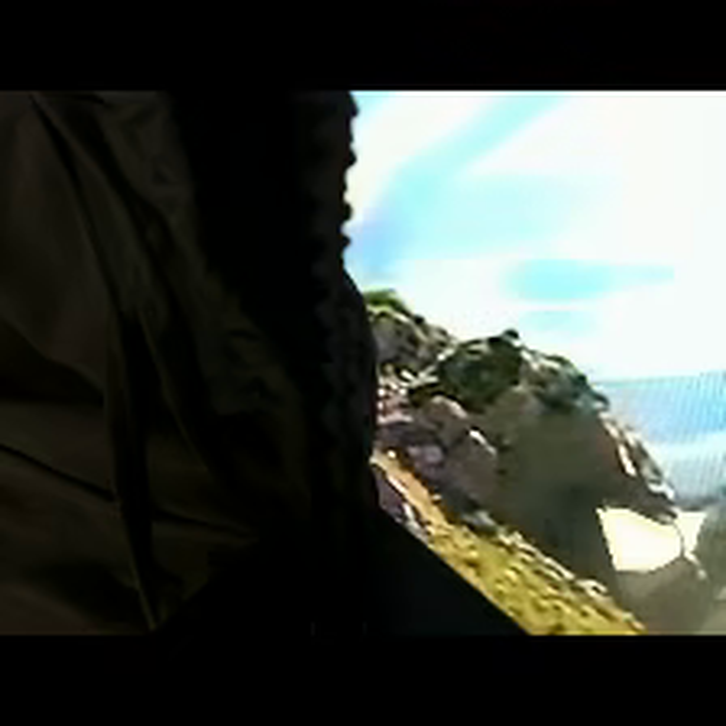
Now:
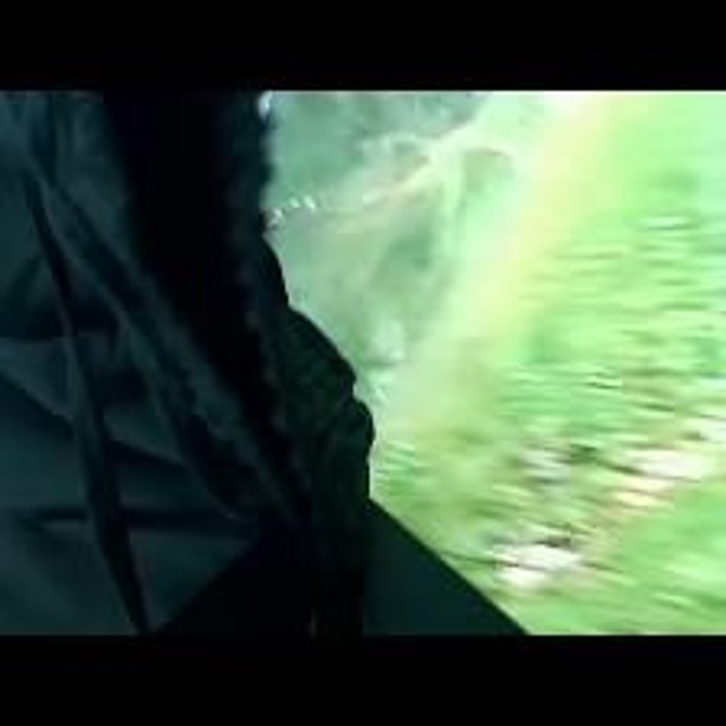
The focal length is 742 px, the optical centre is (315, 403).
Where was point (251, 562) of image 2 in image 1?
on the gripper
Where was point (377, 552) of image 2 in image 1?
on the gripper
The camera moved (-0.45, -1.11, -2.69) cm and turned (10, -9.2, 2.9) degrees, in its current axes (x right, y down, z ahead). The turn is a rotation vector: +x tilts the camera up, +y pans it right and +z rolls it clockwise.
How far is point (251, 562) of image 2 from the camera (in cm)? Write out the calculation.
In image 1: it moves with the camera, so can't triangulate
Depth ≈ 12.5 cm
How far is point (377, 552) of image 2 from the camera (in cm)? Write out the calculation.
In image 1: it moves with the camera, so can't triangulate
Depth ≈ 13.0 cm
